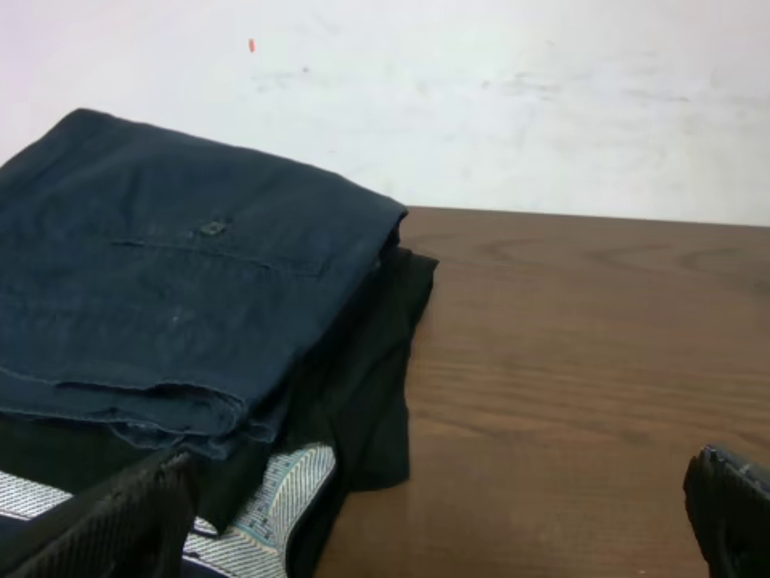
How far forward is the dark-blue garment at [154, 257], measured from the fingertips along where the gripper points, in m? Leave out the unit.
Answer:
0.181
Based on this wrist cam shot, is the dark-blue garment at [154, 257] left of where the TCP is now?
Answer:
yes
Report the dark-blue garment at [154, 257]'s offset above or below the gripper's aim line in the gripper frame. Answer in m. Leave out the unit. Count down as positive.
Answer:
0.032
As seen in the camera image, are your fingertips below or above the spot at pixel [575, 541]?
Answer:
above
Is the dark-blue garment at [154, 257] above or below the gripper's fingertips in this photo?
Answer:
above
